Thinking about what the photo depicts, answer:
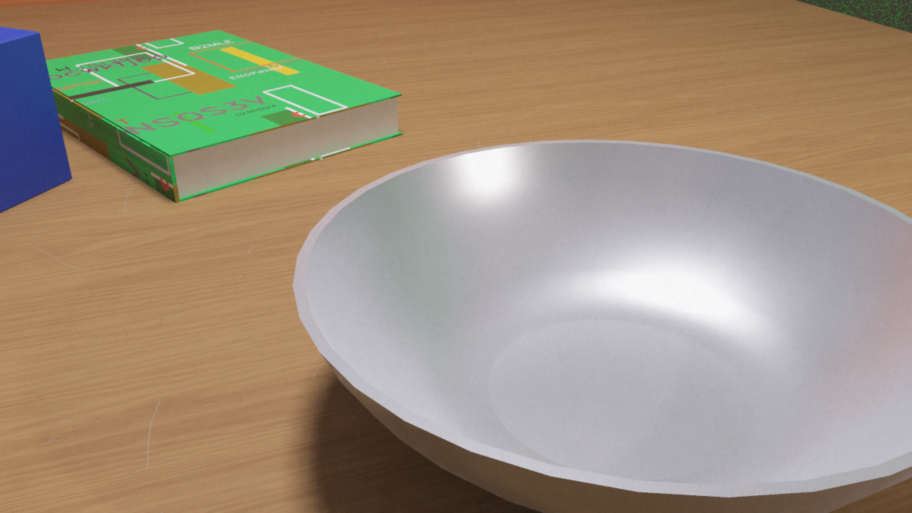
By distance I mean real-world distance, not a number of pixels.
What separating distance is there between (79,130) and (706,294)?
33.0 cm

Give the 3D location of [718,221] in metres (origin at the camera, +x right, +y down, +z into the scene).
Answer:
(0.092, -0.012, 0.299)

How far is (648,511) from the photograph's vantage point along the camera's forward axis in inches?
6.34

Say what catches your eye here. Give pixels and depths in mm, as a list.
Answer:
- book [214,110]: 424 mm

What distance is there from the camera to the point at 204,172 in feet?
1.271

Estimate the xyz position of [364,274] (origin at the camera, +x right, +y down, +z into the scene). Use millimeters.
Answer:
(-28, 6, 260)

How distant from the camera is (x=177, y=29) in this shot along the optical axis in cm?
66.9

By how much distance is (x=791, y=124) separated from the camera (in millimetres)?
477

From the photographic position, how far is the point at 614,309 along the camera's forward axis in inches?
11.54

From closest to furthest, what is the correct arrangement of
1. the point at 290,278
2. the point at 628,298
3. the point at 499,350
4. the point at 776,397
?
the point at 776,397 → the point at 499,350 → the point at 628,298 → the point at 290,278

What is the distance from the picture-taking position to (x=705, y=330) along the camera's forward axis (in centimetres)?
28.1

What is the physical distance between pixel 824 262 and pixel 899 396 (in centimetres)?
6.2

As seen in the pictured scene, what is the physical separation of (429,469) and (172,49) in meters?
0.389

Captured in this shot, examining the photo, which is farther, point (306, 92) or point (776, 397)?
point (306, 92)

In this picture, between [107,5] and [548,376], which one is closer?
[548,376]

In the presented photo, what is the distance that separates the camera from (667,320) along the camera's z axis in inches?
11.30

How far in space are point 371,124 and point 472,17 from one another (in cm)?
30.0

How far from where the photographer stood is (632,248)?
0.306 m
